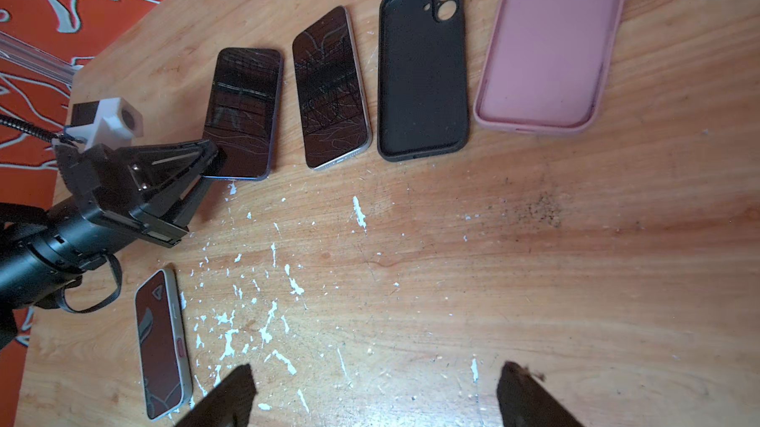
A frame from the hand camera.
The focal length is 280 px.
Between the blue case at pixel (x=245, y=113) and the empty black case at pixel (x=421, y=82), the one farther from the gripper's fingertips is the blue case.
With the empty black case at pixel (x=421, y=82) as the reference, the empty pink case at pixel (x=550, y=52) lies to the right in the picture.
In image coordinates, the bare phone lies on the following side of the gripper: left.
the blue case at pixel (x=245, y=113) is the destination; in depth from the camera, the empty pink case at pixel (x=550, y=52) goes farther
